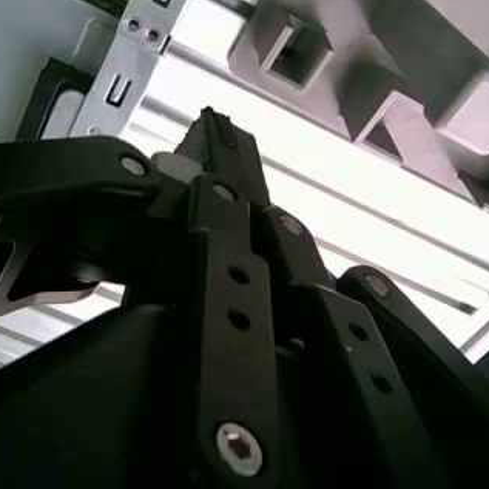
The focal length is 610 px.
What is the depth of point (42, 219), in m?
0.101
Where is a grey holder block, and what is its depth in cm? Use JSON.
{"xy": [475, 104], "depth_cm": 22.5}
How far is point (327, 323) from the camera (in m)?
0.093
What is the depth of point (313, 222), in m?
0.432
